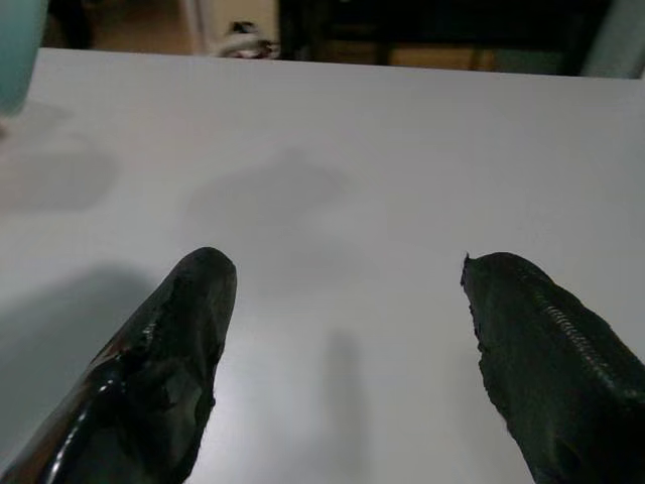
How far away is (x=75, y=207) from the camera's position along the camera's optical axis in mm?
305

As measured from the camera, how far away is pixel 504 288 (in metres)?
0.081

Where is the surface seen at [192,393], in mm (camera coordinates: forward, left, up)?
(70, 22, -27)

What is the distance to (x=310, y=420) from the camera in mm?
183

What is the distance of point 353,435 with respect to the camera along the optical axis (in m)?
0.179

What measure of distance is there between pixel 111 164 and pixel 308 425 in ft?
0.931

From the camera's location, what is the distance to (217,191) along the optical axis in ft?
1.068

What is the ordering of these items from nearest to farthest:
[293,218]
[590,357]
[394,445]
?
[590,357], [394,445], [293,218]

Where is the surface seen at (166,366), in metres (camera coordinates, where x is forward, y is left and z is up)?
(0.064, 0.024, -0.020)

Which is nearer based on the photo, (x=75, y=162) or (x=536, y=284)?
(x=536, y=284)

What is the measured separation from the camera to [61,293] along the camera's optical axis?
0.240 metres

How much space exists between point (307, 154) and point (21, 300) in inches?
9.53

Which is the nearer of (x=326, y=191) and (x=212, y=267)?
(x=212, y=267)

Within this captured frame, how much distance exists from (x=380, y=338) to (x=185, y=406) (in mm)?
162

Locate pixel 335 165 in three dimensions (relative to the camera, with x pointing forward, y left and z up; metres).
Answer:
(0.363, -0.014, 0.064)

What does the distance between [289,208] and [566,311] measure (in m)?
0.253

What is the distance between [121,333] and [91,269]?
0.222 meters

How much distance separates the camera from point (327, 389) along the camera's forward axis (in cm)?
19.6

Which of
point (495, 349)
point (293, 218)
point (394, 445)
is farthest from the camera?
point (293, 218)

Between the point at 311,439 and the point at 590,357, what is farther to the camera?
the point at 311,439

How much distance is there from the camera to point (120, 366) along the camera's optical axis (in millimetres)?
59

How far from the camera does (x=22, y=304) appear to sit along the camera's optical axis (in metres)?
0.233
